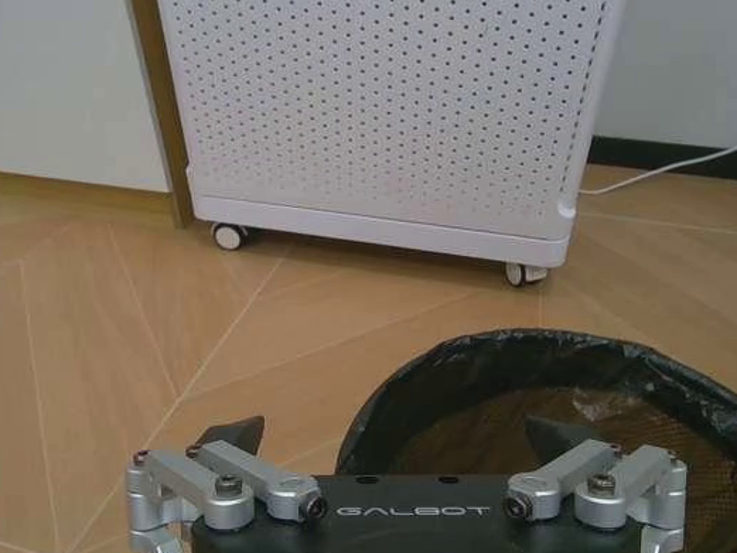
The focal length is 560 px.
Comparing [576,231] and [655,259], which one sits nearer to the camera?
[655,259]

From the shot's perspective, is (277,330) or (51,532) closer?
(51,532)

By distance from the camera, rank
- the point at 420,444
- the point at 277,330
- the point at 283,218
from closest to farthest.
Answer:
the point at 420,444 < the point at 277,330 < the point at 283,218

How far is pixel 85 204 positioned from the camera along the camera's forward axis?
3.337ft

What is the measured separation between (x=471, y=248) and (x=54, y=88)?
2.209 feet

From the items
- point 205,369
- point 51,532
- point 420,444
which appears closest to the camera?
point 420,444

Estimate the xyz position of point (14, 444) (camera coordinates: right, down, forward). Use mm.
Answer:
(-383, 183, 591)

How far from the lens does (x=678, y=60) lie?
1.057 meters

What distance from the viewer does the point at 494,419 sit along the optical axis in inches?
14.03

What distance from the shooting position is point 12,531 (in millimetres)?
508

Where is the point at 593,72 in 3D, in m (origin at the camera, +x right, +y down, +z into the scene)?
(0.250, -0.226, 0.626)

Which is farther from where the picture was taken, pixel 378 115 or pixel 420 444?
pixel 378 115

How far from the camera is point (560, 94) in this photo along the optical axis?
2.108ft

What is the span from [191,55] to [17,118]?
0.379 metres

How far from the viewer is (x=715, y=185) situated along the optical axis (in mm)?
1114

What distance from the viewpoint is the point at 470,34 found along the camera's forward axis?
0.633m

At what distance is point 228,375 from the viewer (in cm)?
68.0

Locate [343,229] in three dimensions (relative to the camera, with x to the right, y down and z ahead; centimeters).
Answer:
(-3.7, -6.8, 81.9)

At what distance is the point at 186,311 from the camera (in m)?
0.782

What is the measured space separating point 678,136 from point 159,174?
99.4 centimetres

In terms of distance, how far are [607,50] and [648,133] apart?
0.614 m

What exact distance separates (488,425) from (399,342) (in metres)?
0.376

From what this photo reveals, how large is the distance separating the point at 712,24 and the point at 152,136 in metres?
0.990
